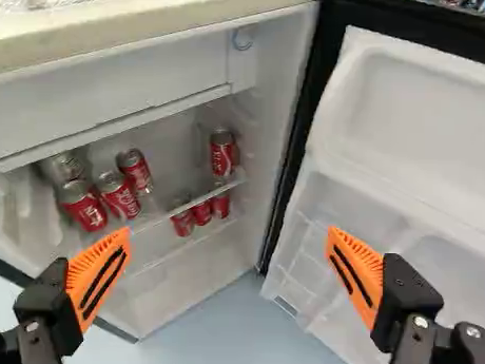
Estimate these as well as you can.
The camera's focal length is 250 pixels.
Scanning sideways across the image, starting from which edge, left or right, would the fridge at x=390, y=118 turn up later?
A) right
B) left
B
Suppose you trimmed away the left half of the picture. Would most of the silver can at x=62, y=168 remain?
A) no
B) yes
A
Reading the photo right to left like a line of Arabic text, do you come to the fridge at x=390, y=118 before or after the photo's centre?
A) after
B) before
B
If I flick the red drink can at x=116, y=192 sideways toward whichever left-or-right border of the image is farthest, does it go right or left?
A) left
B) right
B
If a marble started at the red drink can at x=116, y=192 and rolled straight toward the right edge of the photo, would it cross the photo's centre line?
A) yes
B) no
A
